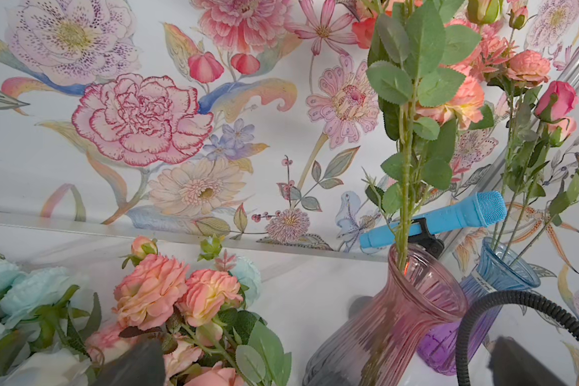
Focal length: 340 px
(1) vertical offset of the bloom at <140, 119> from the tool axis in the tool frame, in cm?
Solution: In the gripper frame, the vertical correction needed to align with the bloom at <140, 119> is 5.7 centimetres down.
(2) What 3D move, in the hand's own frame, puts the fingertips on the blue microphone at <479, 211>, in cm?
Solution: The TCP reaches the blue microphone at <479, 211> after a tool-frame translation of 21.3 centimetres to the right, 17.7 centimetres down and 34.0 centimetres forward.
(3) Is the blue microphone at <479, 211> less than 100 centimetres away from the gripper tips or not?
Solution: Yes.
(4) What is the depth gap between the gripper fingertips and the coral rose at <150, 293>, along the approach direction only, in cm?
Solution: Ignoring sideways offset, the coral rose at <150, 293> is ahead of the fingertips along the tool axis by 16.3 centimetres.
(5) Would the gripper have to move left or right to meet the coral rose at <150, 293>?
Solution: The coral rose at <150, 293> lies to the gripper's left.
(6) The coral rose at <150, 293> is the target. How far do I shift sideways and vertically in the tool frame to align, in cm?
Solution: The in-plane displacement from the gripper axis to the coral rose at <150, 293> amounts to 16.1 centimetres to the left and 14.3 centimetres down.
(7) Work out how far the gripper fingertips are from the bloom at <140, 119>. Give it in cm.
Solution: The bloom at <140, 119> is located 44.0 centimetres from the end effector's fingertips.
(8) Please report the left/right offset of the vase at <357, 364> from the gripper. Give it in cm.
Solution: Taken left-right from the claw, the vase at <357, 364> is located 3.3 centimetres to the right.
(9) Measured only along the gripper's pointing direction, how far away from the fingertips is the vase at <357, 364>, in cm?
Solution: Counting only the direction the gripper points, the vase at <357, 364> is ahead of the jaw tips by 18.2 centimetres.
